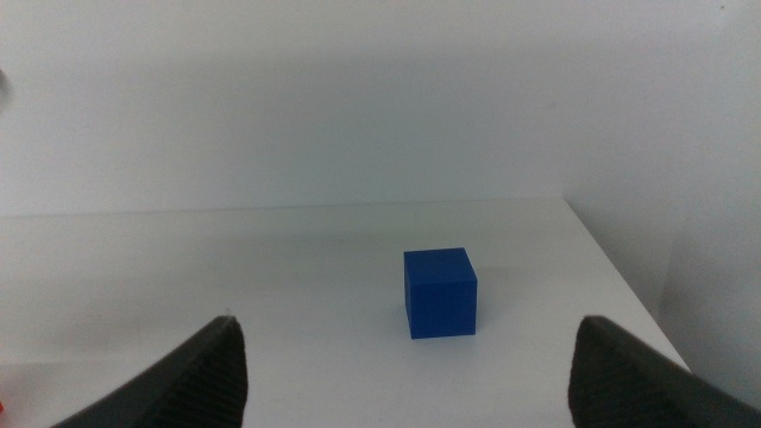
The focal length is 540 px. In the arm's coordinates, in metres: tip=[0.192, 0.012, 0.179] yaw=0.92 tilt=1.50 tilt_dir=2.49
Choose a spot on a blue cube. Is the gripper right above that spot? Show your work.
Blue cube: pixel (440, 293)
Where the gripper would land: below the image
Gap right in the image ≈ 0.036 m
Gap up in the image ≈ 0.240 m
Image right, in the arm's axes = (cos(yaw), sin(yaw)) = (cos(0.92), sin(0.92)) = (0.606, 0.796)
Image up, in the arm's axes = (-sin(yaw), cos(yaw)) = (-0.796, 0.606)
Move = gap right × image right + gap up × image up = 0.036 × (0.606, 0.796) + 0.240 × (-0.796, 0.606) = (-0.169, 0.174) m
New position = tip + move = (0.192, 0.012) + (-0.169, 0.174) = (0.023, 0.186) m
Distance to move = √((-0.169)² + 0.174²) = 0.243 m
Lined up (within 0.02 m)? 0.243 ≥ 0.02, so no
